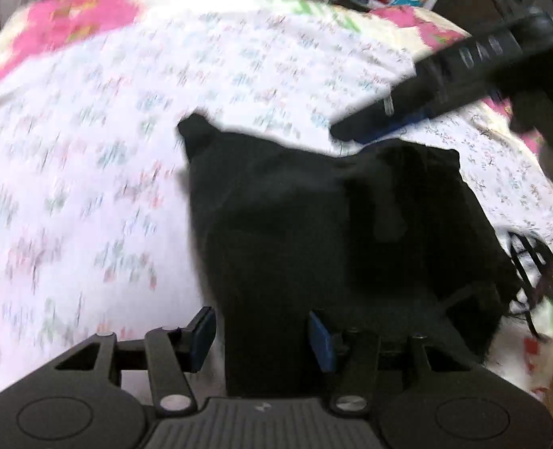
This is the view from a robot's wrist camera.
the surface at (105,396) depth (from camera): 5 centimetres.
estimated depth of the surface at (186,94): 32 centimetres.
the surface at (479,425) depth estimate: 4 centimetres.
